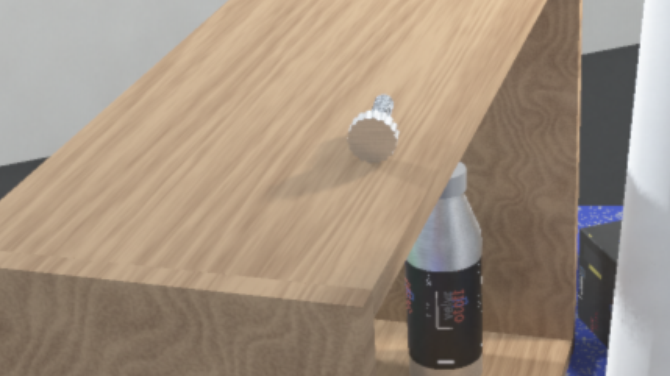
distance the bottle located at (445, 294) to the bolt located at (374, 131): 36 centimetres
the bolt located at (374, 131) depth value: 55 centimetres
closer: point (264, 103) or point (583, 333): Point (264, 103)
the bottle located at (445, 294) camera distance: 89 centimetres
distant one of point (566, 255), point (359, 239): Point (566, 255)
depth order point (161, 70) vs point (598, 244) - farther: Point (598, 244)
